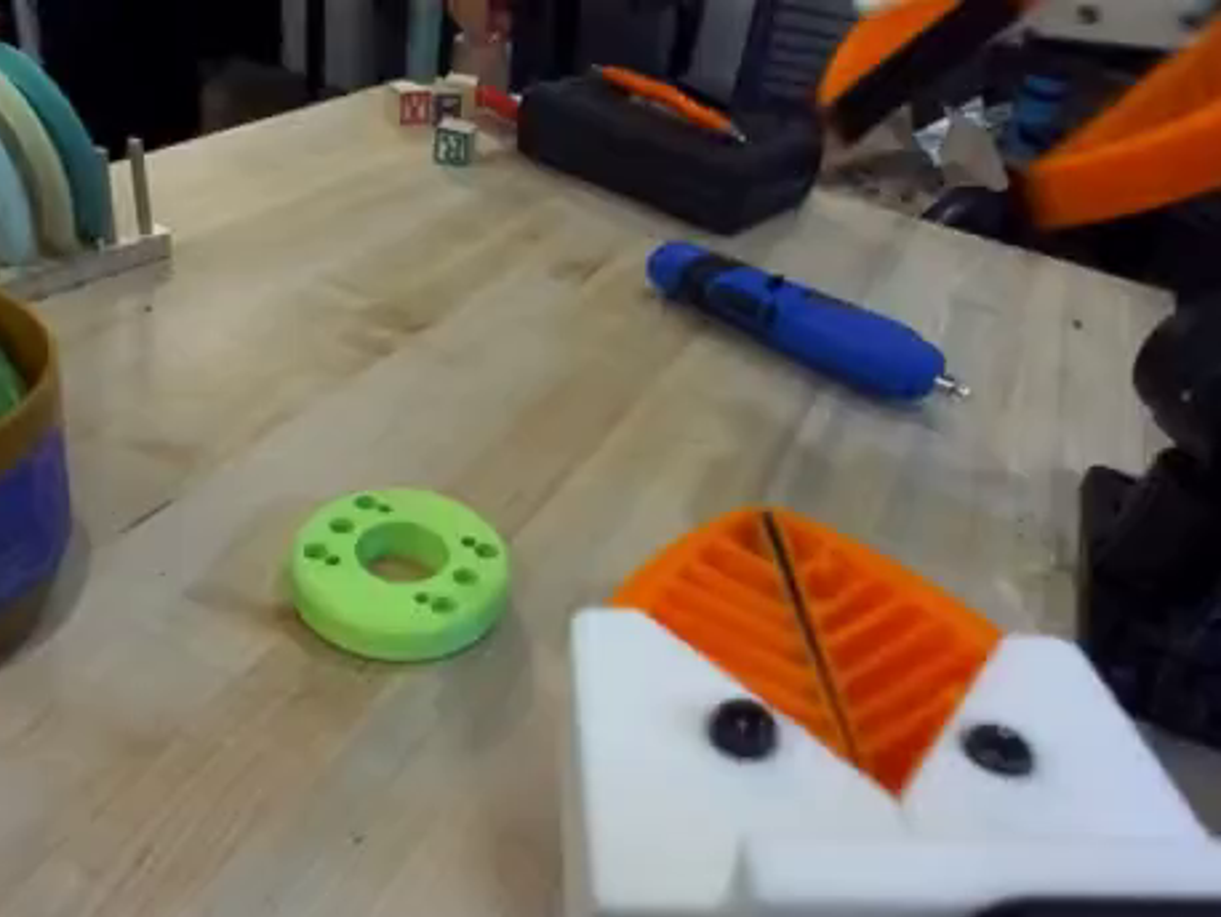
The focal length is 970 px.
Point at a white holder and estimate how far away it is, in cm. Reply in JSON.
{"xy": [54, 275], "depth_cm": 55.8}
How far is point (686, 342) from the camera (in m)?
0.637
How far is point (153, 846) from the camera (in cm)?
29.9
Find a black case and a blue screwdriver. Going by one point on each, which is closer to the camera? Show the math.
Black case: pixel (718, 182), depth ~ 77.4 cm
Blue screwdriver: pixel (867, 350), depth ~ 58.7 cm
Comparison: 58.7 < 77.4
Closer to the camera: blue screwdriver
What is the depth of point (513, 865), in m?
0.313
